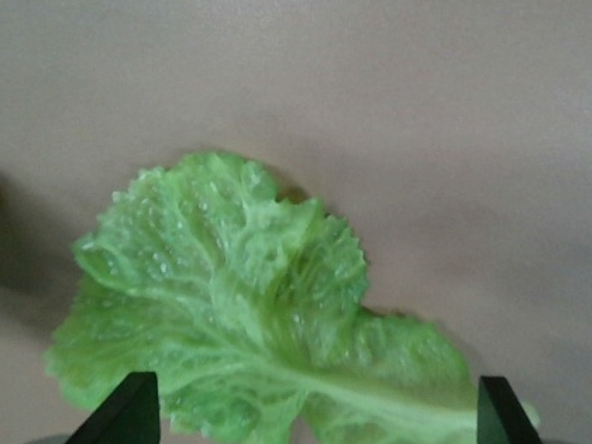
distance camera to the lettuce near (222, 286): 19.3 centimeters
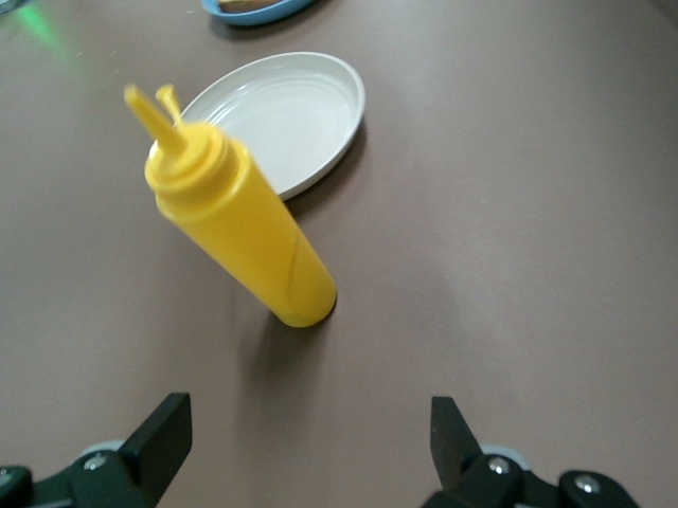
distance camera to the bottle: 16.3 centimeters
